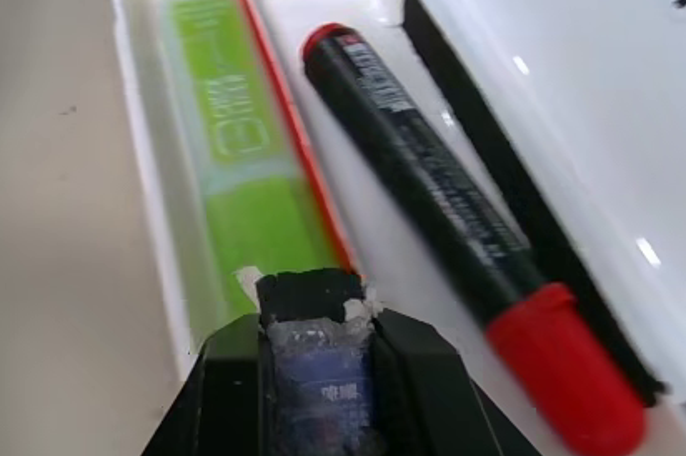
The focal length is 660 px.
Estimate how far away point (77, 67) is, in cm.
18.8
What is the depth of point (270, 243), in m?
0.142
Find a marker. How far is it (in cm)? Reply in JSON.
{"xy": [533, 328], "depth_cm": 12.6}
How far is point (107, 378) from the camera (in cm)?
13.8
